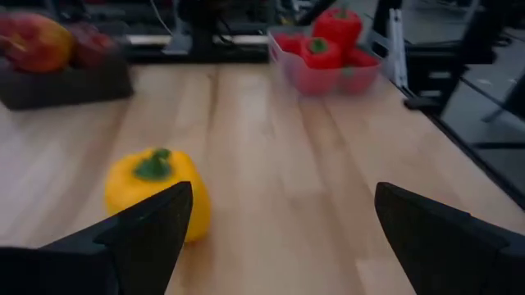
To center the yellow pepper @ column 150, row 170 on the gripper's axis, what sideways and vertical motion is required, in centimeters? 9.4 to the left, 2.5 down
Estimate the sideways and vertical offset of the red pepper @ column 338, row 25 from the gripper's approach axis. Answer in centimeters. 10.4 to the right, 9.7 up
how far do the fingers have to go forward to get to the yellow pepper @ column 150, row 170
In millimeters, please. 81
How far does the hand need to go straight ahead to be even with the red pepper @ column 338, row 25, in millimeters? 357
